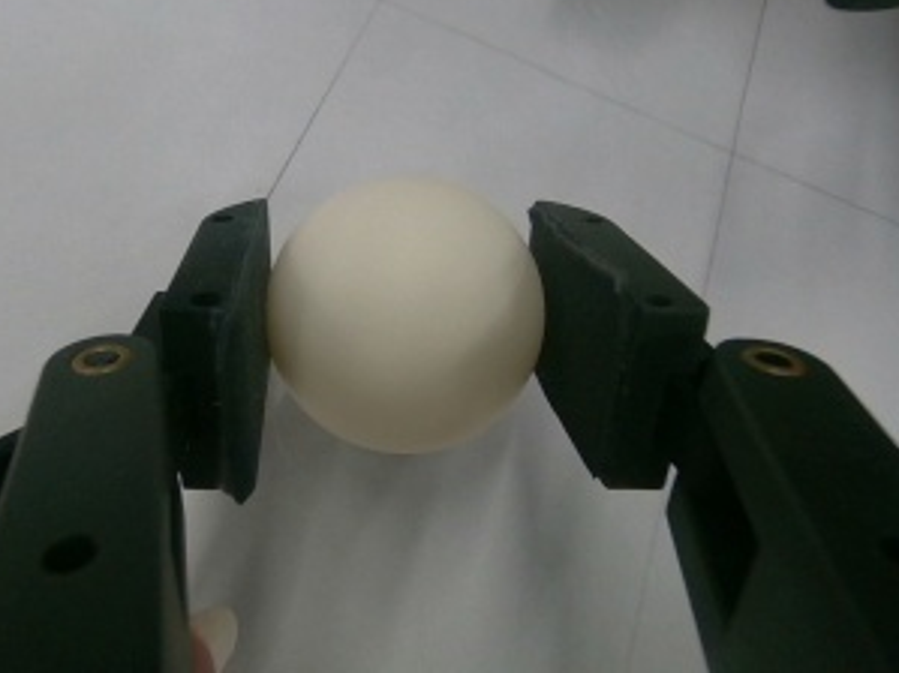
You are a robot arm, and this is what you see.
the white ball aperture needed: 3.4 centimeters
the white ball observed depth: 7.3 centimeters
